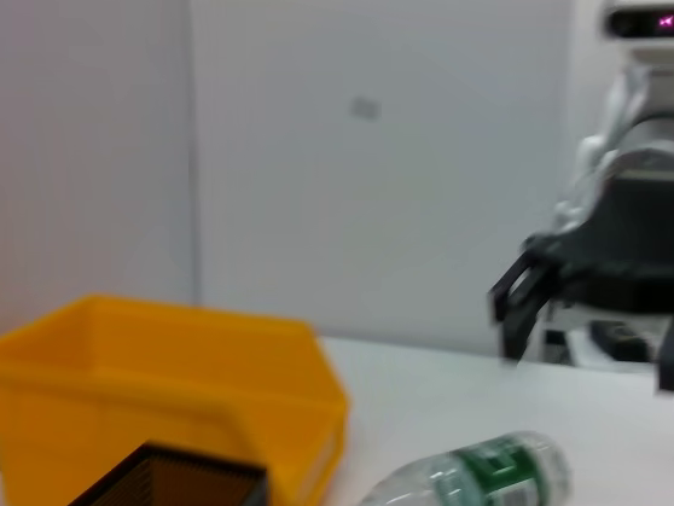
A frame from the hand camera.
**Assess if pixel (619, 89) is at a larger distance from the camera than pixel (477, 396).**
yes

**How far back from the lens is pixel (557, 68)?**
29.3 inches

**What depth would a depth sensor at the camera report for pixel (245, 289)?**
34.4 inches

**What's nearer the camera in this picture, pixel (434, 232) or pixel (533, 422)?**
pixel (533, 422)

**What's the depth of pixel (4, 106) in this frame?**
21.1 inches

